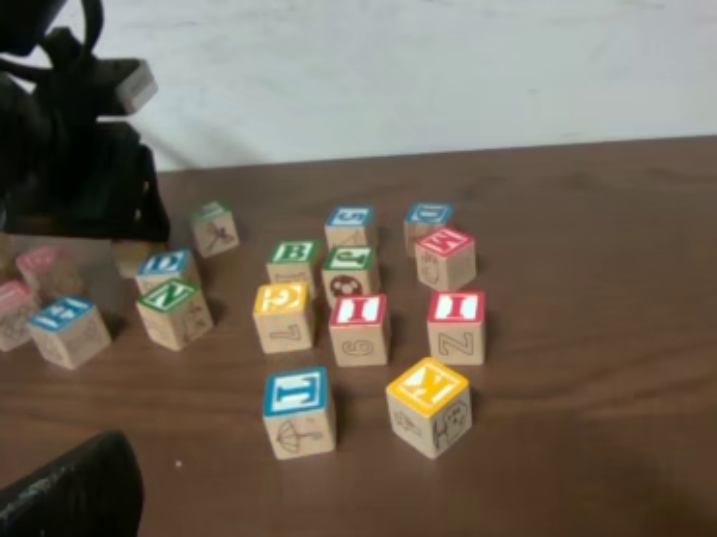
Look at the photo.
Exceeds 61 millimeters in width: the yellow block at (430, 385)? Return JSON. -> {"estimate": false}
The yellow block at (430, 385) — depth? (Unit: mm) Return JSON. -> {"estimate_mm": 304}
